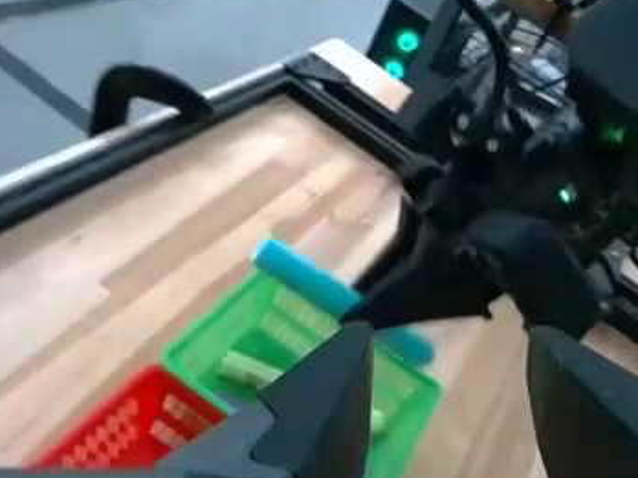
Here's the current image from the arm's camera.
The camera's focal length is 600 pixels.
Q: Which vertical direction in image space increases the gripper's clearance from the red basket at (156, 414)? Answer in JSON.
A: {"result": "up"}
Q: Does the red basket at (156, 414) need to move down or up in the image so that it reaches the green basket at (263, 323)? Answer in JSON.
A: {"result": "up"}
Q: Horizontally speaking, would a leftward step take the gripper away from the red basket at (156, 414)? Answer in JSON.
A: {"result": false}
Q: moving the green basket at (263, 323) right: does that increase its distance from the gripper? Answer in JSON.
A: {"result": false}
